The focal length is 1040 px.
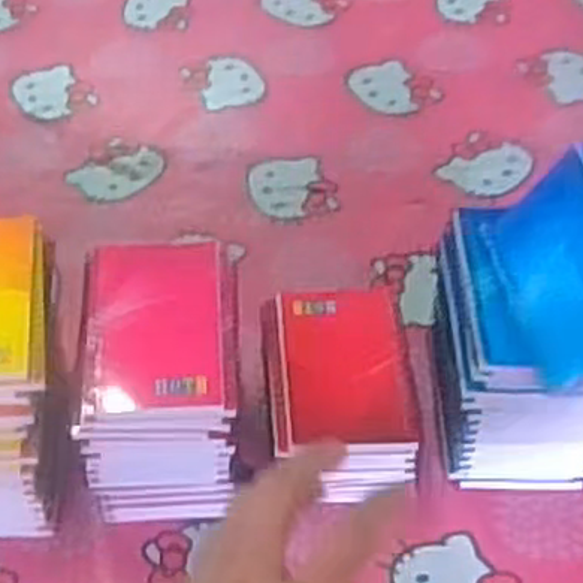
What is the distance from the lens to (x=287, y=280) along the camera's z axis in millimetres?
835

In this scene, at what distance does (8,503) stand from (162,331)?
0.151m

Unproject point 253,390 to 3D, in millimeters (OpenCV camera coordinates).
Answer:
(-28, 71, 737)

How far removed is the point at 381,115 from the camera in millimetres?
982

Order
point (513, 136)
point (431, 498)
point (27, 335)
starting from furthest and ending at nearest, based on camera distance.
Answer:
point (513, 136), point (431, 498), point (27, 335)

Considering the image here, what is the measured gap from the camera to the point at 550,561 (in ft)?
2.220

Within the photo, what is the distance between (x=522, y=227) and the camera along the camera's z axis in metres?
0.627

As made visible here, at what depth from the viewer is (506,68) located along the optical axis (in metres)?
1.036

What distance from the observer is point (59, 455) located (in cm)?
68.9

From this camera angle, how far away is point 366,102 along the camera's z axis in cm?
99.7

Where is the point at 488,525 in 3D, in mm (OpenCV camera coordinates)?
(129, 155, 691)

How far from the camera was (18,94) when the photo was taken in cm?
99.8

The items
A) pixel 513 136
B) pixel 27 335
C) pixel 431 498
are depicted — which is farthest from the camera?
pixel 513 136

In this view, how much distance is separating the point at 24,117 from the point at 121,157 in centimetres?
11.7

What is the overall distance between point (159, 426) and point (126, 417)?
20mm

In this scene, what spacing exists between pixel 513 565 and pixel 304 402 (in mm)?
170

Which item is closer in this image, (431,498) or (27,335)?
(27,335)

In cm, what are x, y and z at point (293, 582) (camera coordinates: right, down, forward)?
(0.1, 11.3, 40.0)

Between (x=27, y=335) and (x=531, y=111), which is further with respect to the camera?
(x=531, y=111)

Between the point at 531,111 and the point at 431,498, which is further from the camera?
the point at 531,111

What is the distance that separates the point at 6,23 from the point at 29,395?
0.619m

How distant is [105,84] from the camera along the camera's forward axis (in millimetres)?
1005

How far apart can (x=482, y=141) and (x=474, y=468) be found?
1.172ft
